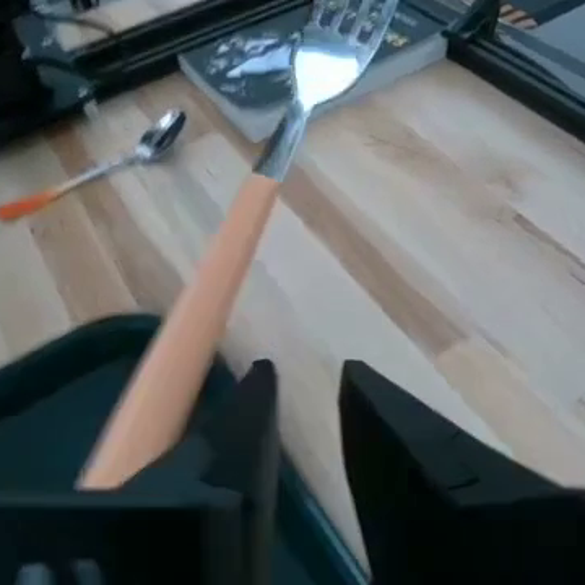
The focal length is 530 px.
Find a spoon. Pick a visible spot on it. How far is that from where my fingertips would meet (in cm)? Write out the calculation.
Where the fingertips would meet: at (311, 388), depth ≈ 10.9 cm
Spoon: at (156, 143), depth ≈ 44.8 cm
Forward = object depth - fingertip depth = 44.8 - 10.9 = 33.9 cm
Right of the fingertips ≈ -9.9 cm
Down from the fingertips ≈ -15.0 cm
Total distance = √(forward² + right² + down²) = √(33.9² + (-9.9)² + (-15.0)²) = 38.4 cm
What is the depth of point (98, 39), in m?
0.547
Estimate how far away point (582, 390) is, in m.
0.300
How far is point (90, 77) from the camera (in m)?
0.504
